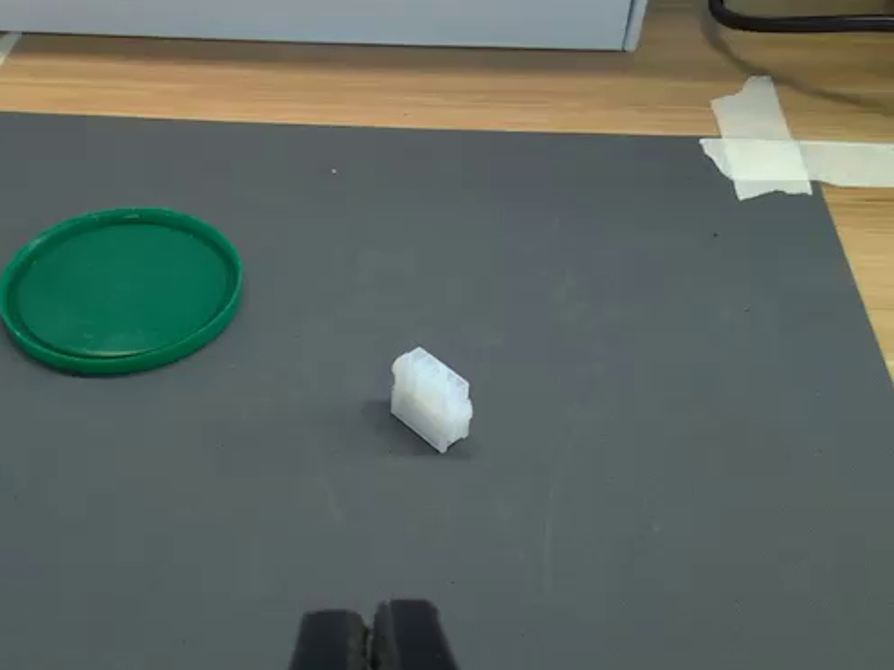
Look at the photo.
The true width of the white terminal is 3.3 cm.
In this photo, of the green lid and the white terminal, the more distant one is the green lid.
